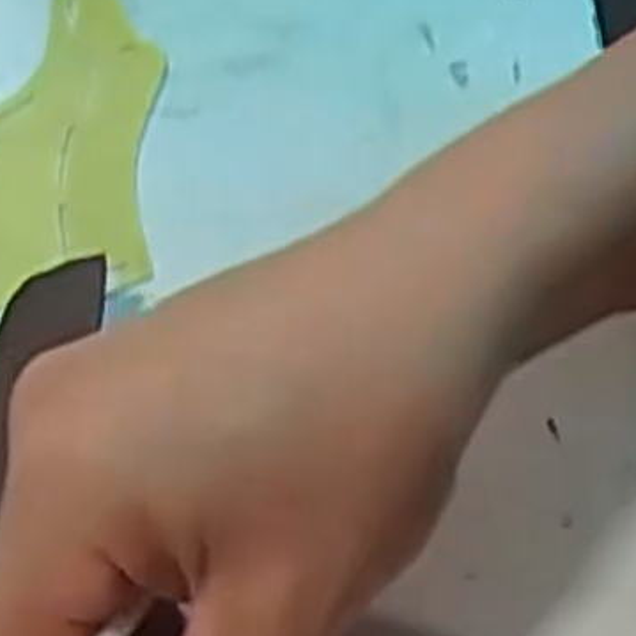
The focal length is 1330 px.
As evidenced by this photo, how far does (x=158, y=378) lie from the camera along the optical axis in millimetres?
224

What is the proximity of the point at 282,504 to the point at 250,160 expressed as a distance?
0.169 m

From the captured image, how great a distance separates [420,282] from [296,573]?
5.3cm

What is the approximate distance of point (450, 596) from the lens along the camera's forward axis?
0.293 metres

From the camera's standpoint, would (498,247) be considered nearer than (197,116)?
Yes

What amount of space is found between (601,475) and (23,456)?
145mm

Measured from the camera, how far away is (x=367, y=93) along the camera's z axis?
0.398 meters

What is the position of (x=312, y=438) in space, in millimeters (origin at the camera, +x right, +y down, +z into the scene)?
(-1, 20, 222)

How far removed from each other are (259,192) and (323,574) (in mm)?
158

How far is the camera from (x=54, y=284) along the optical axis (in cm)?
33.6

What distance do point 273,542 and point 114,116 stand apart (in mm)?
204

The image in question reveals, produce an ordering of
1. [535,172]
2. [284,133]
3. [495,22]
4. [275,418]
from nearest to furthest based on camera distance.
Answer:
1. [275,418]
2. [535,172]
3. [284,133]
4. [495,22]

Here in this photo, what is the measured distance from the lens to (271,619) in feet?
0.752

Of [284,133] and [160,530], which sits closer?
[160,530]

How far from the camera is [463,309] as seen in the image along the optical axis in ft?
0.756

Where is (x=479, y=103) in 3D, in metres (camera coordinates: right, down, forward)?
(0.049, -0.066, 0.405)

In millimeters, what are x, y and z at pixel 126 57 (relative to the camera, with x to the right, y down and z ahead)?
(-60, -82, 415)

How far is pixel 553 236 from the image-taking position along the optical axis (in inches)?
9.37

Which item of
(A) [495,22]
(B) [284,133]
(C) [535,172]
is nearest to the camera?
(C) [535,172]

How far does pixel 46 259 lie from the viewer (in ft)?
1.157

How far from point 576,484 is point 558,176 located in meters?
0.094

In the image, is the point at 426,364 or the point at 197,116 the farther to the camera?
the point at 197,116

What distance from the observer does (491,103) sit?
405mm
